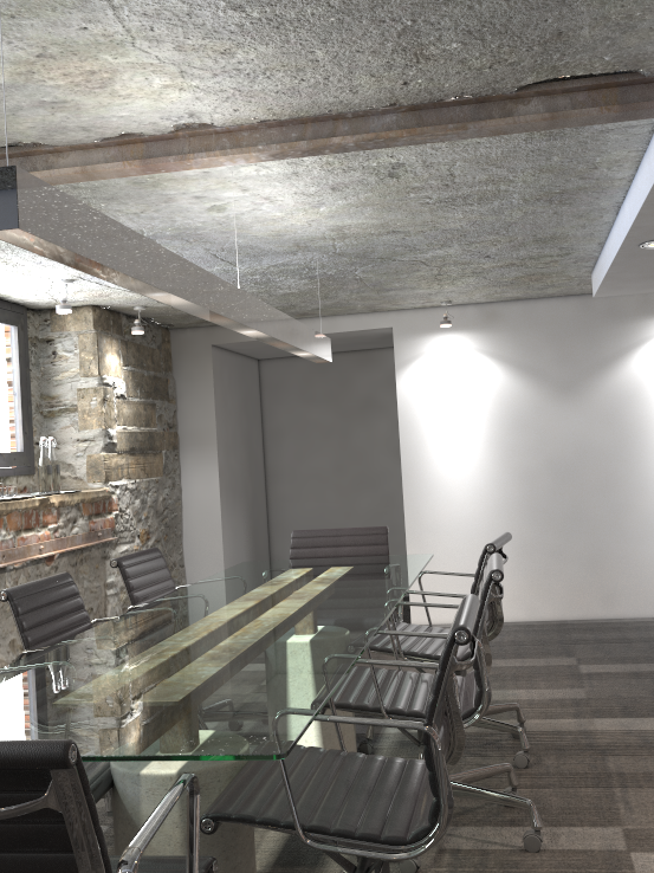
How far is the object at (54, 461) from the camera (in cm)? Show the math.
Opposite edges: (53, 436), (55, 492)
Actual size: about 29.7 cm
Apparent size = sqrt((55 - 53)^2 + (492 - 436)^2) = 56 px
Focal length: about 1050 px
Distance from the camera = focal length * actual size / apparent size = 1050 * 29.7 / 56 = 556.9 cm
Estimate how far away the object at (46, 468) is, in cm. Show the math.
Opposite edges: (45, 436), (46, 492)
Actual size: about 29.3 cm
Apparent size = sqrt((46 - 45)^2 + (492 - 436)^2) = 56 px
Distance from the camera = focal length * actual size / apparent size = 1050 * 29.3 / 56 = 549.4 cm
